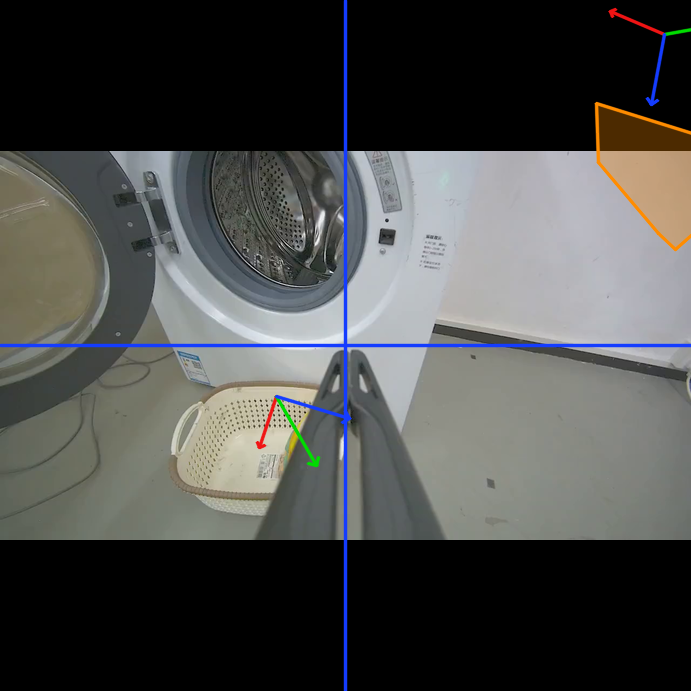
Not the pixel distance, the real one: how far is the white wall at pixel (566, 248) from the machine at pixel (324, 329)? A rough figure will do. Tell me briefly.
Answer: Looks like 77 cm.
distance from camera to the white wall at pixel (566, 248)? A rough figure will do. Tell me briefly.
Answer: I'd say 75 cm.
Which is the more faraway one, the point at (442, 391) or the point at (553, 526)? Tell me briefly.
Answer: The point at (442, 391) is more distant.
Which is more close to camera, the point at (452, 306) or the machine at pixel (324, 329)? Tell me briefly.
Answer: The machine at pixel (324, 329) is nearer the lens.
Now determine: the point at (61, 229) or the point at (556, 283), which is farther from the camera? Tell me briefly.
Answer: The point at (556, 283), I'd say.
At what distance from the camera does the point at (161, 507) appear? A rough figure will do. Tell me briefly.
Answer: Estimated at 52 cm.
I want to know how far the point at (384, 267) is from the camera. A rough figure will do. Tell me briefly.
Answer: It's 42 cm away.
